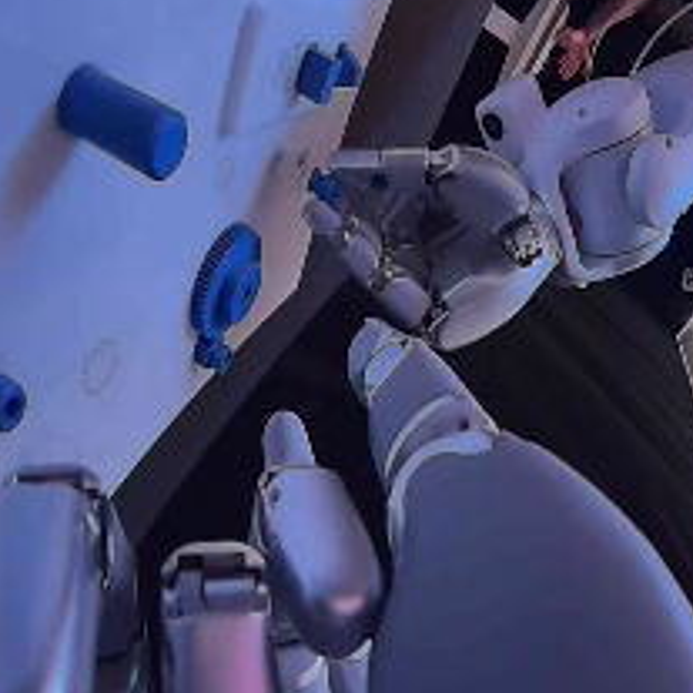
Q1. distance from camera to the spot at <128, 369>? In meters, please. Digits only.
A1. 0.228

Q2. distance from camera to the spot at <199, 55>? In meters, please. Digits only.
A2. 0.176

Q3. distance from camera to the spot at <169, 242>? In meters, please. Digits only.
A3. 0.219

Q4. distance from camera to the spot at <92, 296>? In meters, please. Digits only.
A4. 0.176

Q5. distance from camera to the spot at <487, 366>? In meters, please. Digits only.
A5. 1.262

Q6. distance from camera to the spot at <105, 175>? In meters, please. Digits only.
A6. 0.155

